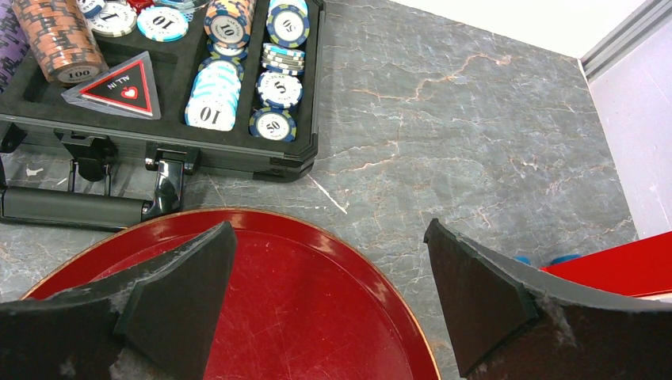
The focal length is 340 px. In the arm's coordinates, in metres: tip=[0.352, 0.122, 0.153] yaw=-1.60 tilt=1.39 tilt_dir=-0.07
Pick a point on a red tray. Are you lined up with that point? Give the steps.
Red tray: pixel (318, 322)
Going straight down, the gripper lands at: (292, 293)
Error right in the image ≈ 0.021 m
Error up in the image ≈ -0.020 m
Image right, in the arm's axes = (cos(yaw), sin(yaw)) = (cos(-1.60), sin(-1.60)) = (-0.029, -1.000)
Image up, in the arm's axes = (-sin(yaw), cos(yaw)) = (1.000, -0.029)
Move = error right · image right + error up · image up = 0.021 · (-0.029, -1.000) + (-0.020) · (1.000, -0.029) = (-0.021, -0.020) m
New position = tip + move = (0.352, 0.122) + (-0.021, -0.020) = (0.331, 0.102) m
Length of the move = √((-0.021)² + (-0.020)²) = 0.029 m
Lined up (within 0.02 m)? 0.029 ≥ 0.02, so no
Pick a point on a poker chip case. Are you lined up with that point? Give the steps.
Poker chip case: pixel (47, 126)
Going straight down, the gripper lands at: (292, 293)
Error right in the image ≈ -0.180 m
Error up in the image ≈ 0.093 m
Image right, in the arm's axes = (cos(yaw), sin(yaw)) = (cos(-1.60), sin(-1.60)) = (-0.029, -1.000)
Image up, in the arm's axes = (-sin(yaw), cos(yaw)) = (1.000, -0.029)
Move = error right · image right + error up · image up = -0.180 · (-0.029, -1.000) + 0.093 · (1.000, -0.029) = (0.098, 0.177) m
New position = tip + move = (0.352, 0.122) + (0.098, 0.177) = (0.450, 0.299) m
Length of the move = √(0.098² + 0.177²) = 0.202 m
Lined up (within 0.02 m)? 0.202 ≥ 0.02, so no
